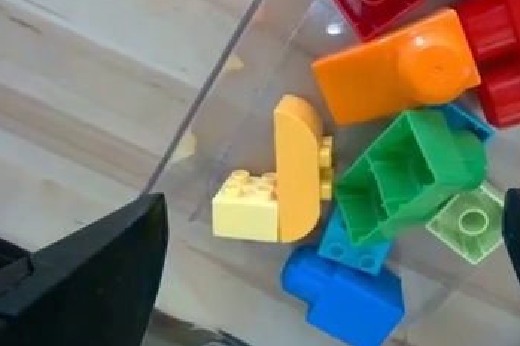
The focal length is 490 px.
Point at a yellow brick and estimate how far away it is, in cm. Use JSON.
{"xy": [246, 199], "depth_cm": 23.1}
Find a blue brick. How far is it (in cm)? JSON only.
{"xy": [355, 300], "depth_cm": 23.4}
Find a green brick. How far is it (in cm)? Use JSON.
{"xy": [388, 205], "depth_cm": 19.3}
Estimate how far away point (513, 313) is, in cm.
26.4
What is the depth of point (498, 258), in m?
0.26
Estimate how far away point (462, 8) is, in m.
0.20
